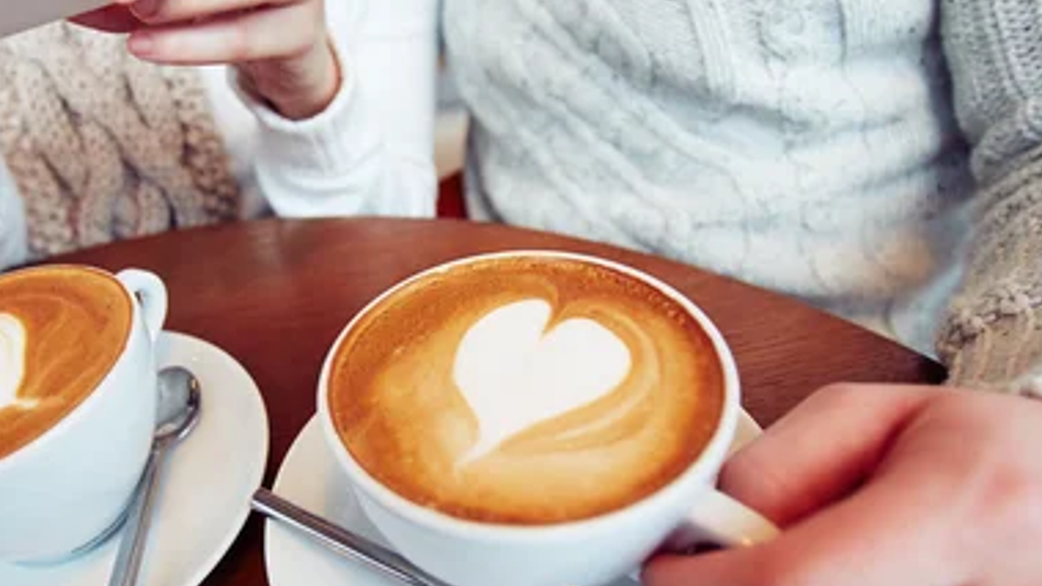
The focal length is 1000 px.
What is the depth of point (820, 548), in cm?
23.8
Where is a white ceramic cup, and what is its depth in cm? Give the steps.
Pixel: (575, 537)
Endpoints: (361, 504), (768, 521)
Apparent size = √((768 − 361)² + (521 − 504)²) = 407 px
Real size ≈ 10.8 cm
Distance from the camera = focal length × real size ÷ apparent size = 1000 × 10.8 ÷ 407 = 26.5 cm
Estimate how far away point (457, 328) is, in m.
0.323
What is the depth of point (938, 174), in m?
0.490
